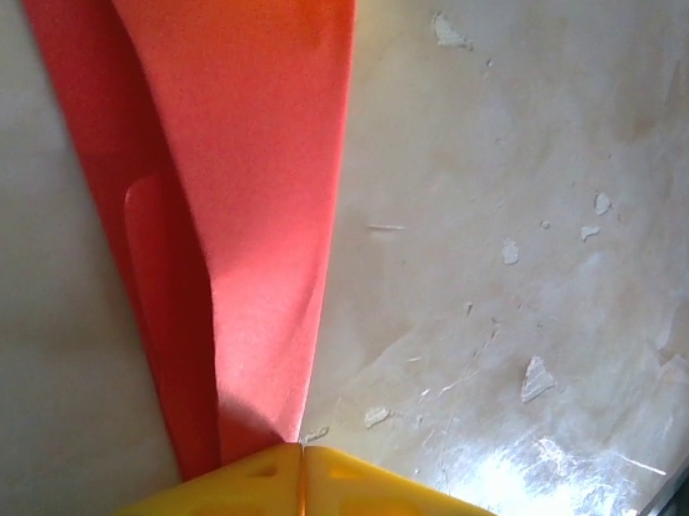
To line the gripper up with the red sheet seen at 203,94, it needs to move 1.4 centimeters left.
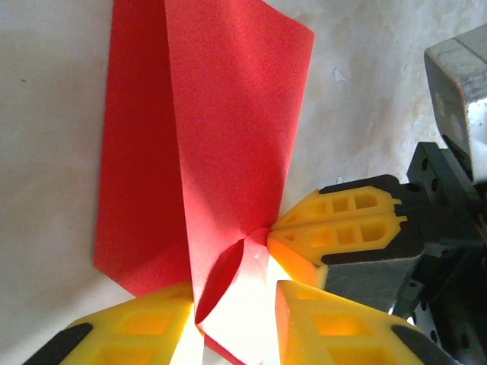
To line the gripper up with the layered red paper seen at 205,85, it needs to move 1.2 centimeters left.
